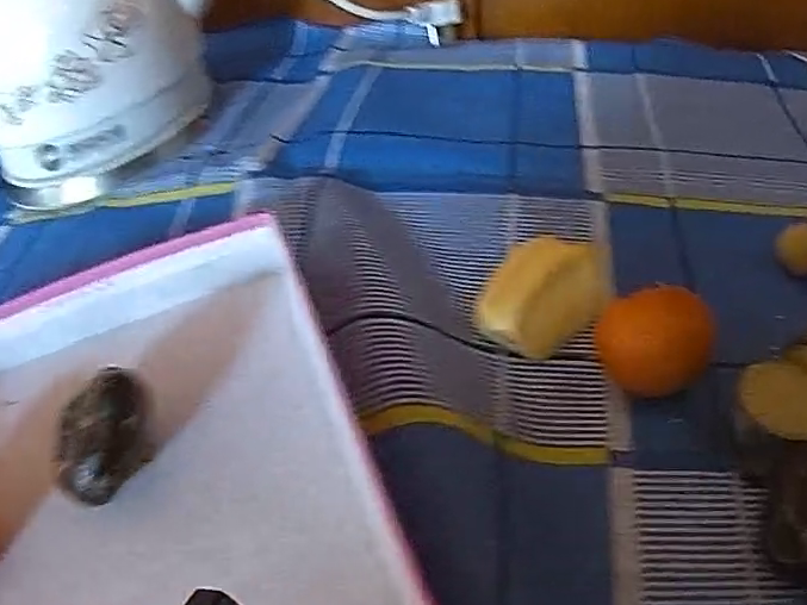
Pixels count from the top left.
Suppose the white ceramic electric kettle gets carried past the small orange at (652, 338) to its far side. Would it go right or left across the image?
right
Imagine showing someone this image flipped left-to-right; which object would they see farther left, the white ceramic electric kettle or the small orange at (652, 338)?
the small orange
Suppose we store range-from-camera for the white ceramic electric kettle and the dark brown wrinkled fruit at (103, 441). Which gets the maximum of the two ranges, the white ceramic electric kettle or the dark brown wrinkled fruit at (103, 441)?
the white ceramic electric kettle
